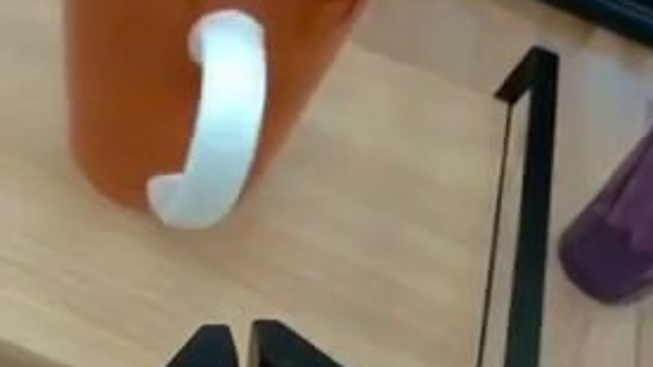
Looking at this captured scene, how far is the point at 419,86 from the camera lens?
1.196ft

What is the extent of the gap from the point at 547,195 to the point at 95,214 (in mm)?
164

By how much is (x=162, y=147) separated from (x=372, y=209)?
0.10 m

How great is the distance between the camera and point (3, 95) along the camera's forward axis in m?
0.28

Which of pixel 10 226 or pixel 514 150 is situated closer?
pixel 10 226

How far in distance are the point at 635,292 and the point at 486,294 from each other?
249 millimetres

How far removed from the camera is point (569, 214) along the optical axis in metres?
0.57

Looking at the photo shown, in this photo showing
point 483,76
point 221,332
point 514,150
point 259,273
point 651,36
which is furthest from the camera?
point 651,36

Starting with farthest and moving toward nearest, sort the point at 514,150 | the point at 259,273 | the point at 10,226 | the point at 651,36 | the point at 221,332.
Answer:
the point at 651,36 > the point at 514,150 > the point at 259,273 > the point at 10,226 > the point at 221,332

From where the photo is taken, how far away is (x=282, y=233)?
0.934 feet

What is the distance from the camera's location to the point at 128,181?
0.25m

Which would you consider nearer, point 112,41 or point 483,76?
point 112,41

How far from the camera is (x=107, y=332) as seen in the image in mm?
235

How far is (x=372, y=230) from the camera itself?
30.0cm

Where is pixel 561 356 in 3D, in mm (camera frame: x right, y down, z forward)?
(137, 104, 489)

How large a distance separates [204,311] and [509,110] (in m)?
0.19

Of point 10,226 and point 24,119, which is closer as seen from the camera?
point 10,226

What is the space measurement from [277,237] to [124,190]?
0.06m

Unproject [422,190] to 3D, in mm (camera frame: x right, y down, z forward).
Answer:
(36, 3, 323)

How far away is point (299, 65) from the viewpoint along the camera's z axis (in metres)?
0.21

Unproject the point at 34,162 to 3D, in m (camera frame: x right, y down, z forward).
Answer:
(-0.106, -0.008, 0.266)

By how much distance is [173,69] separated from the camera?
205 millimetres

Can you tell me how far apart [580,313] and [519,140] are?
0.21m
